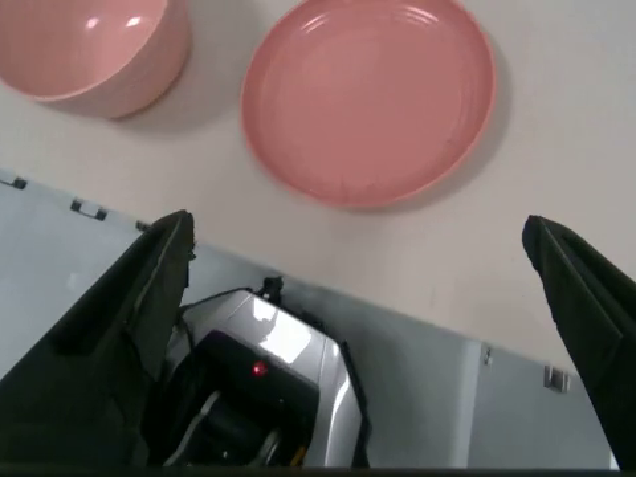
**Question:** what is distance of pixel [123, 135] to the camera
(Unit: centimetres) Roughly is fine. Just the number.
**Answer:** 36

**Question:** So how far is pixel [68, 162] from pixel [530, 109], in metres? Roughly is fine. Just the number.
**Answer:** 0.36

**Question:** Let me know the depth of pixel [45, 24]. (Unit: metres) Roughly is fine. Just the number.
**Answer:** 0.35

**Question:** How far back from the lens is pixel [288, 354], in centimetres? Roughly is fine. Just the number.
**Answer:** 104

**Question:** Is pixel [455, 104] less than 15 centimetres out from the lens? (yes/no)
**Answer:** No.

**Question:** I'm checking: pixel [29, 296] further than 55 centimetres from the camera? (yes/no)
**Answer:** Yes.

